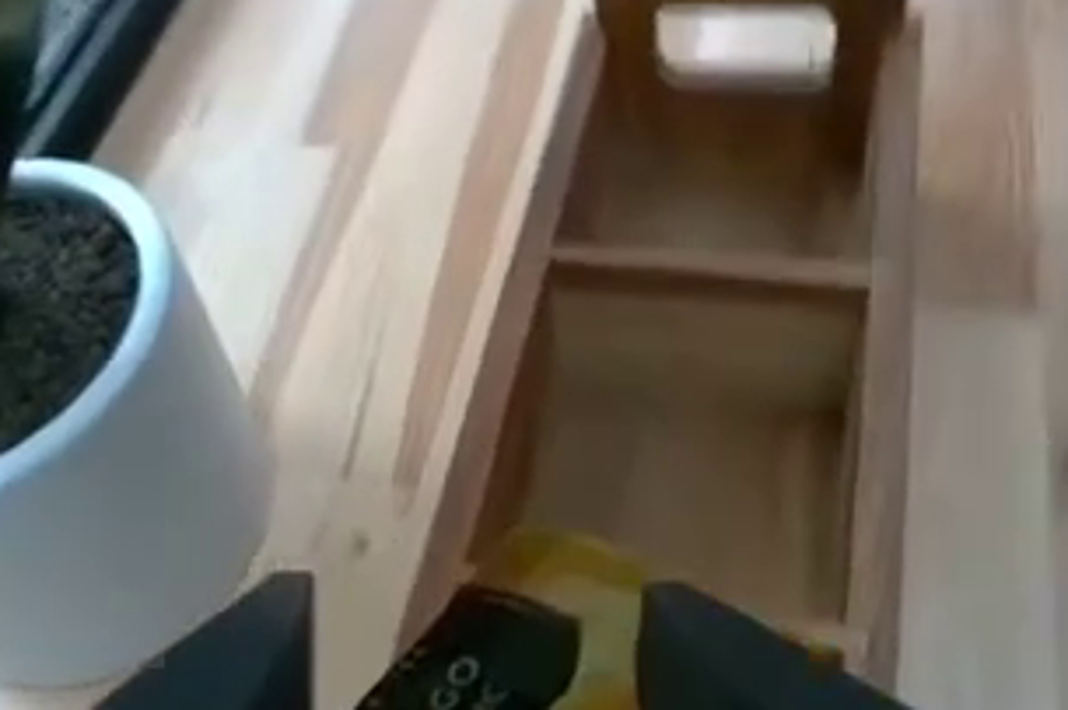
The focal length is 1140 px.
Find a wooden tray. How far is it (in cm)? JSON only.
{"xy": [688, 414], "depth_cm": 25.7}
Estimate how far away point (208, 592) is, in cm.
25.5
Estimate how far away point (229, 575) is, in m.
0.26
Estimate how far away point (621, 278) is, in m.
0.24
